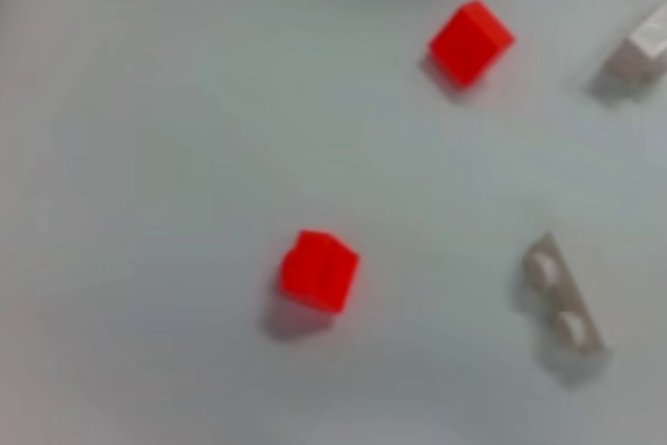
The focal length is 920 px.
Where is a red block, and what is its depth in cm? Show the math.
Position in the image: (471, 43)
Endpoints: (442, 70), (495, 17)
Size in the image = sqrt((495 - 442)^2 + (70 - 17)^2) = 75 px
Real size: about 1.9 cm
Depth = focal length * real size / size in the image = 920 * 1.9 / 75 = 23.3 cm
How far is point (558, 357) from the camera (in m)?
0.23
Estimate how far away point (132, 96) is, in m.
0.24
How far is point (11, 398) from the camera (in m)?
0.22
